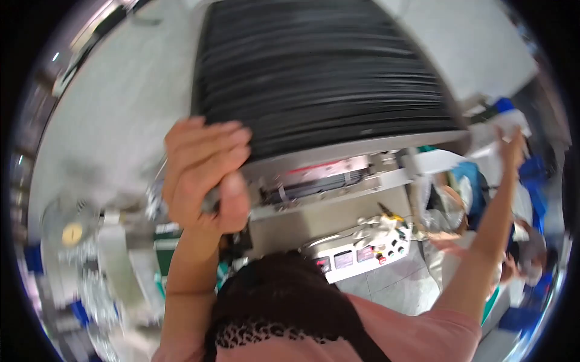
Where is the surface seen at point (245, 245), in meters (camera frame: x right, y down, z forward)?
(-0.171, 0.184, 0.618)

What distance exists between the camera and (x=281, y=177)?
17.01 inches

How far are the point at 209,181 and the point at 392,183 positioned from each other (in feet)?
2.008

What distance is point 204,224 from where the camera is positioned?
5.20 inches

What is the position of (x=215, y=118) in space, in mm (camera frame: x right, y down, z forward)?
(-63, -60, 133)

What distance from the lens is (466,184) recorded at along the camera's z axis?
34.15 inches

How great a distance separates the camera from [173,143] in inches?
4.11

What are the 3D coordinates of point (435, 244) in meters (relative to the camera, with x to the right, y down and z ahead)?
(0.948, 0.344, 0.941)

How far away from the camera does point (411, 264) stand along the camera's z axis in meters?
1.089

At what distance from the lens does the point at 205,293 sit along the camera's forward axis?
223 millimetres

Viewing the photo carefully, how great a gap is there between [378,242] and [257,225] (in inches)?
17.18

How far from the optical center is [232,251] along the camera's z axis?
1.932ft

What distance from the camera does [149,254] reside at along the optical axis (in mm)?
733

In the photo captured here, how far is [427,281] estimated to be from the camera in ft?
3.351

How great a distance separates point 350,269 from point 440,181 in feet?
2.092
